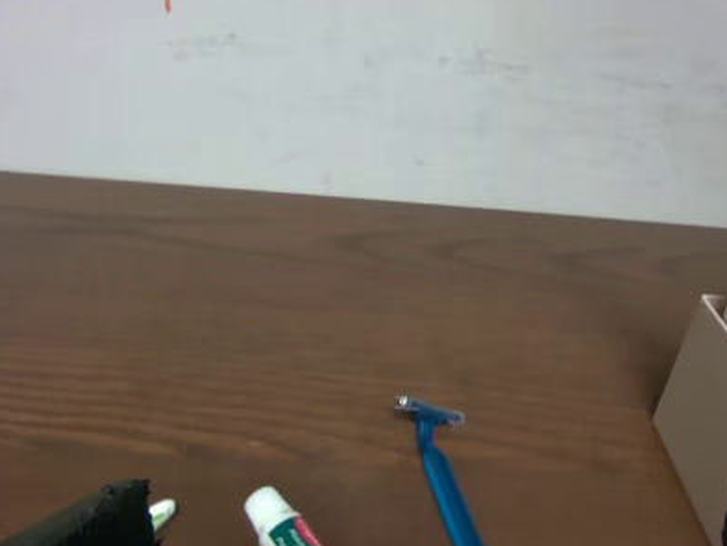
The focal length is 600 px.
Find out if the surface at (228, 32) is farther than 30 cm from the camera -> yes
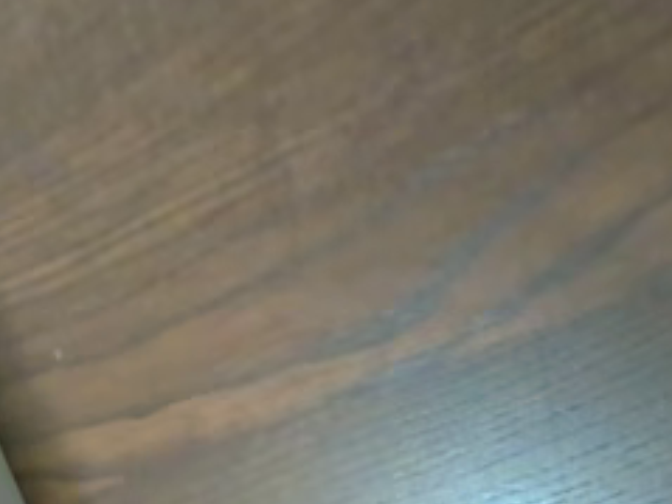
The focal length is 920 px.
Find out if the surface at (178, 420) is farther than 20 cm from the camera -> yes
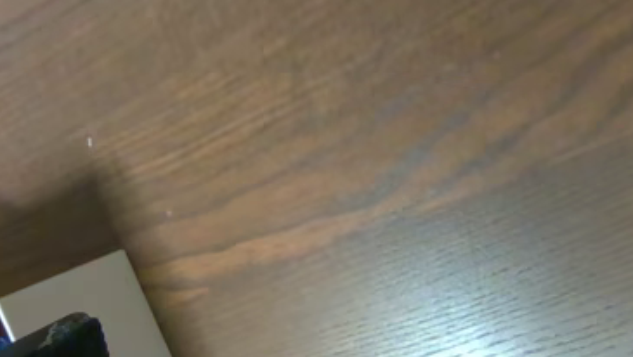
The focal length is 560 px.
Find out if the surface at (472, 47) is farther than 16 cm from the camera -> yes
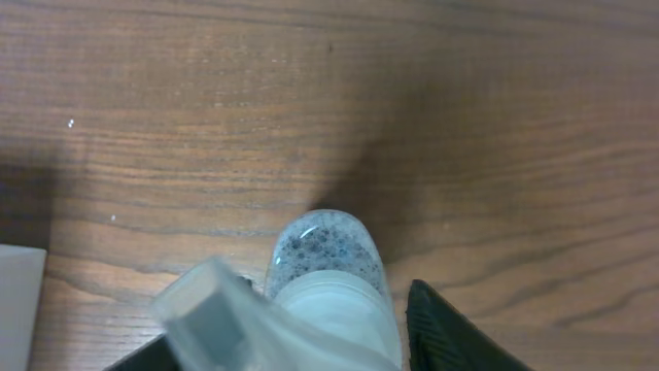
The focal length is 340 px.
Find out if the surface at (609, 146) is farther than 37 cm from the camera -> no
